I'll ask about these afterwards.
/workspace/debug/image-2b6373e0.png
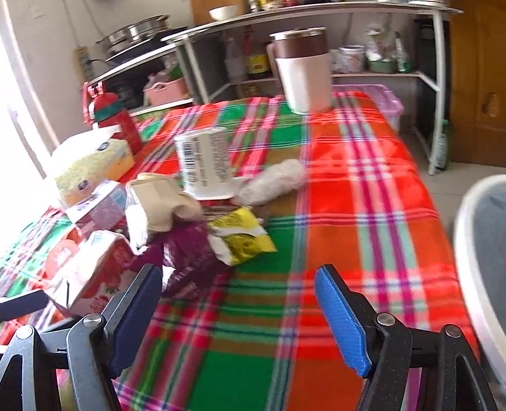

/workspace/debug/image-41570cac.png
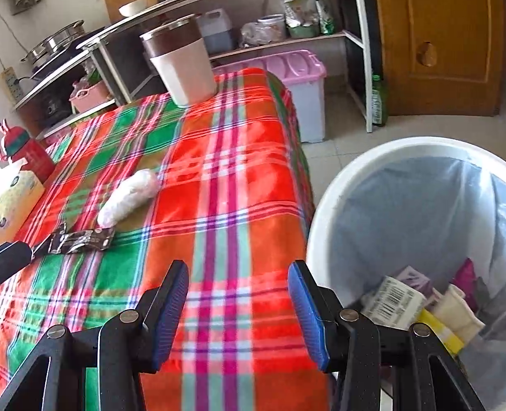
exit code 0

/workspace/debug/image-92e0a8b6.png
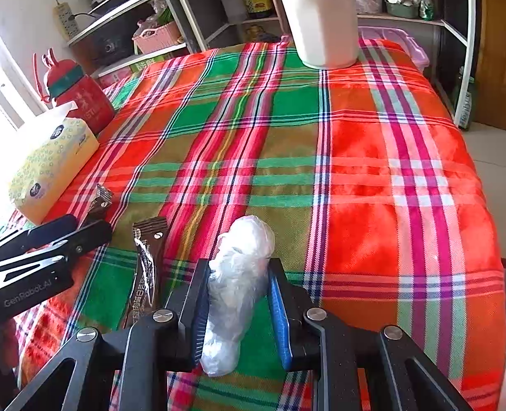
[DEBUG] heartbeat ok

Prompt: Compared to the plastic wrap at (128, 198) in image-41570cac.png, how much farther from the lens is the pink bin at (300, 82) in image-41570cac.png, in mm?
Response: 595 mm.

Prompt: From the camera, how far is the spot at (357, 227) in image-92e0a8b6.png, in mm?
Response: Roughly 136 mm from the viewpoint.

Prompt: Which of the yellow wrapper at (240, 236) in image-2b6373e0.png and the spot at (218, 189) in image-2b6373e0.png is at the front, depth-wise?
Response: Closer: the yellow wrapper at (240, 236) in image-2b6373e0.png

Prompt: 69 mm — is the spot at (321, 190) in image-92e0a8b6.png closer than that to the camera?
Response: no

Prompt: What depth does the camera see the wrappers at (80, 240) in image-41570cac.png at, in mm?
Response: Maybe 209 mm.

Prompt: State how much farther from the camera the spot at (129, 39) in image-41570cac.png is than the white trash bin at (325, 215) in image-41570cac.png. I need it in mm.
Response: Looks like 780 mm.

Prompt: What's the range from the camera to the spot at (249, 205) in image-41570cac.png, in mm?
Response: 197 mm, roughly.

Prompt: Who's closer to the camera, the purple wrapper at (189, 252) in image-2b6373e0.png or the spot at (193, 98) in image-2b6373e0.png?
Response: The purple wrapper at (189, 252) in image-2b6373e0.png, I think.

